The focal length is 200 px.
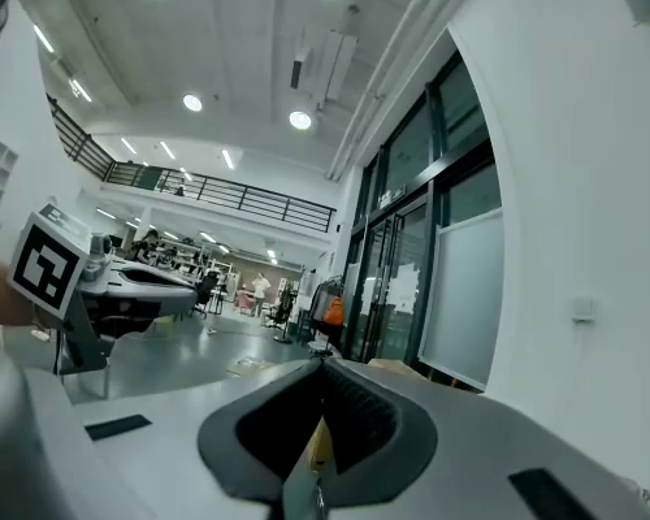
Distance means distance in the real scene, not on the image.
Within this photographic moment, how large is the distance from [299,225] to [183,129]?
499.4 cm

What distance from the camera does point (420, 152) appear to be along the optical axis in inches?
96.30

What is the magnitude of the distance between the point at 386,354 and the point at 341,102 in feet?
16.213

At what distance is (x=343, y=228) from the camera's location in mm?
4375

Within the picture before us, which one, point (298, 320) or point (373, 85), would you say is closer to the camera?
point (373, 85)

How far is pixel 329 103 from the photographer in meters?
3.831

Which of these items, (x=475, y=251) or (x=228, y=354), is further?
(x=228, y=354)

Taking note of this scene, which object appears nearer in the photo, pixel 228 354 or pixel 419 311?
pixel 419 311

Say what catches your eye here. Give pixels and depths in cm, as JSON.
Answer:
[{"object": "balcony rail", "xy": [235, 200], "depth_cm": 508.7}]

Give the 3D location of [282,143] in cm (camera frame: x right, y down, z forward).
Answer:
(-122.2, -338.2, 518.4)

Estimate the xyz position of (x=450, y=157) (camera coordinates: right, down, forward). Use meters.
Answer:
(1.181, -0.970, 1.558)

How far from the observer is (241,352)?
8.696ft

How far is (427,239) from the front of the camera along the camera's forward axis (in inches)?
69.32

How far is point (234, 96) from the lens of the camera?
13.526 ft

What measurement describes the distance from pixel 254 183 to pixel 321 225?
2296 millimetres

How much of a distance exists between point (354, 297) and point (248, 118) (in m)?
5.620

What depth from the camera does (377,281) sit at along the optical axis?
101.52 inches

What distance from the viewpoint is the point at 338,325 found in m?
2.985
